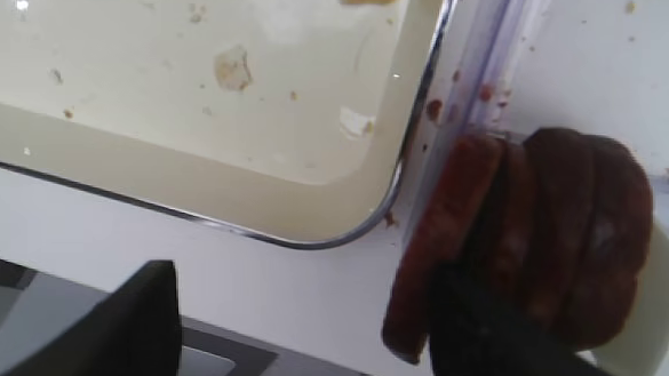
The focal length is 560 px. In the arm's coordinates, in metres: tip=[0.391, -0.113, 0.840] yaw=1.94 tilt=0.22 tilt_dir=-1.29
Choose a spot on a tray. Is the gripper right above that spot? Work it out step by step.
Tray: pixel (76, 76)
Going straight down, the gripper lands at: (348, 185)
Error right in the picture: about -0.094 m
Error up in the picture: about 0.029 m
Picture right, in the arm's axes = (cos(yaw), sin(yaw)) = (cos(1.94), sin(1.94)) = (-0.361, 0.933)
Picture up, in the arm's axes = (-sin(yaw), cos(yaw)) = (-0.933, -0.361)
Move = error right * picture right + error up * picture up = -0.094 * (-0.361, 0.933) + 0.029 * (-0.933, -0.361) = (0.007, -0.098) m
Goal = tip + move = (0.391, -0.113) + (0.007, -0.098) = (0.398, -0.211) m
Distance to move = sqrt(0.007^2 + (-0.098)^2) = 0.098 m
Lined up (within 0.02 m)? 0.098 >= 0.02, so no
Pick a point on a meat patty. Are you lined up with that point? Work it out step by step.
Meat patty: pixel (444, 225)
Going straight down, the gripper lands at: (348, 185)
Error right in the picture: about 0.028 m
Error up in the picture: about 0.015 m (measured in the arm's xy plane; from this camera angle, the point appears below the landing spot)
Picture right, in the arm's axes = (cos(yaw), sin(yaw)) = (cos(1.94), sin(1.94)) = (-0.361, 0.933)
Picture up, in the arm's axes = (-sin(yaw), cos(yaw)) = (-0.933, -0.361)
Move = error right * picture right + error up * picture up = 0.028 * (-0.361, 0.933) + 0.015 * (-0.933, -0.361) = (-0.024, 0.021) m
Goal = tip + move = (0.391, -0.113) + (-0.024, 0.021) = (0.367, -0.092) m
Distance to move = sqrt((-0.024)^2 + 0.021^2) = 0.032 m
Lined up (within 0.02 m)? 0.032 >= 0.02, so no
